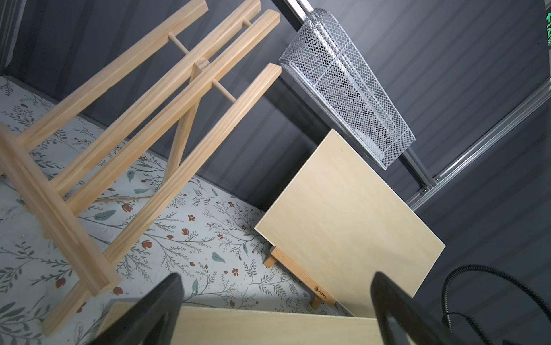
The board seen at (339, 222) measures 29 cm across.
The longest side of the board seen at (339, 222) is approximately 44 cm.
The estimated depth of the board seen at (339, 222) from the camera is 48 cm.
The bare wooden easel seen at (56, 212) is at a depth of 19 cm.
